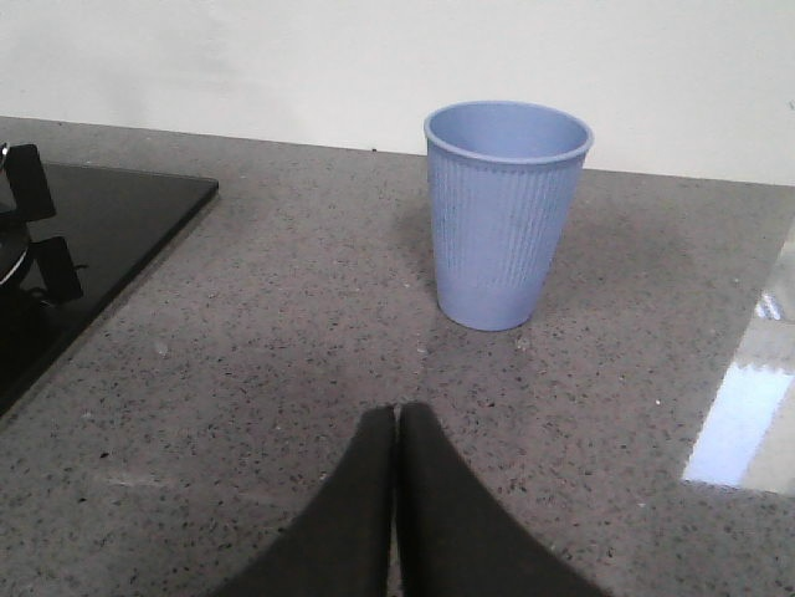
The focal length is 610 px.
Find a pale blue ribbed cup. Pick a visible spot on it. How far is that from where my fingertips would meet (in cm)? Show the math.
Where the fingertips would meet: at (405, 450), depth ~ 11.7 cm
Pale blue ribbed cup: at (506, 161), depth ~ 26.2 cm
Ahead = object depth - fingertip depth = 26.2 - 11.7 = 14.5 cm
Right of the fingertips ~ 4.4 cm
Down from the fingertips ~ -8.5 cm
Distance = sqrt(ahead**2 + right**2 + down**2) = sqrt(14.5**2 + 4.4**2 + (-8.5)**2) = 17.4 cm
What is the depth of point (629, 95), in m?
0.484
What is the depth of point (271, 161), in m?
0.517
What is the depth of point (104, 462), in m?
0.257
